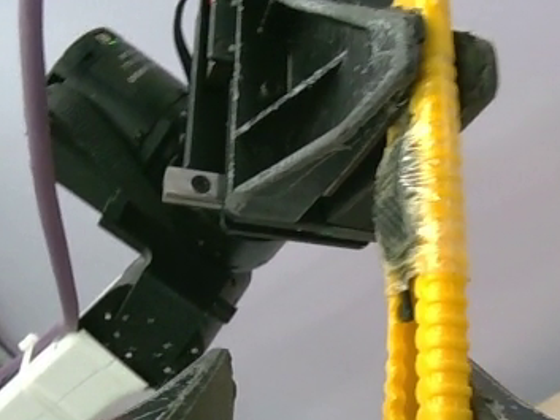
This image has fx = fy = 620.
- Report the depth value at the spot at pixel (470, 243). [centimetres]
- ~70 centimetres
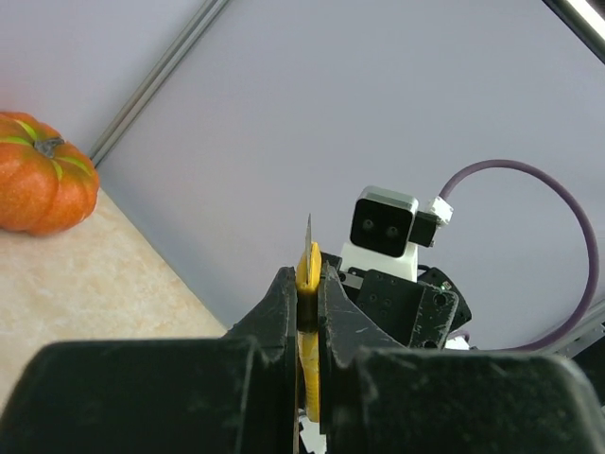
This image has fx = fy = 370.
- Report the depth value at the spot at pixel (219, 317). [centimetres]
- ~90 centimetres
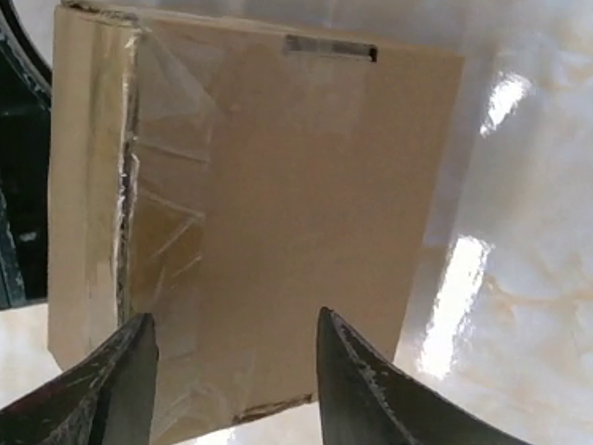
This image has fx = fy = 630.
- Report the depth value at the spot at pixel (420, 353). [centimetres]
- ~24 centimetres
